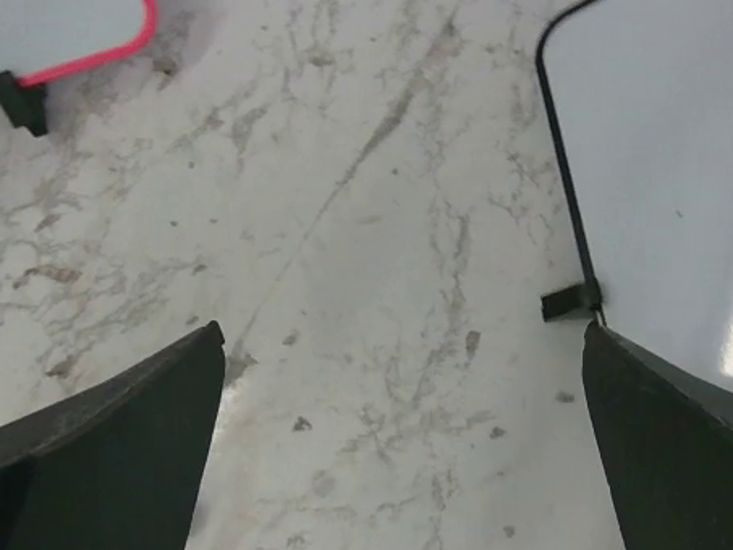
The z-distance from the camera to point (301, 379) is 34.6cm.
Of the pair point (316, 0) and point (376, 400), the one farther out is point (316, 0).
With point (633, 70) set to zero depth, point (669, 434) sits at -21.5cm.
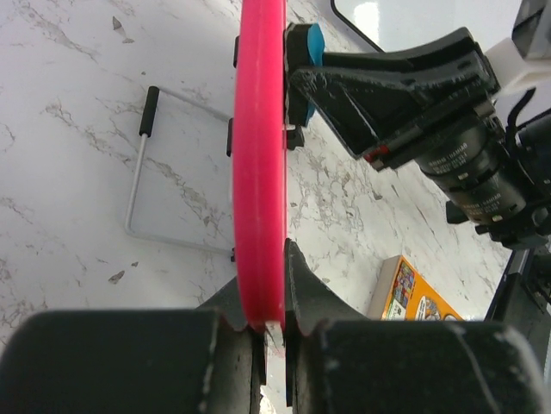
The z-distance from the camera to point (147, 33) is 35.2cm.
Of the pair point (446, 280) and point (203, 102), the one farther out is point (446, 280).
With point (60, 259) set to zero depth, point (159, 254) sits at 4.1cm.
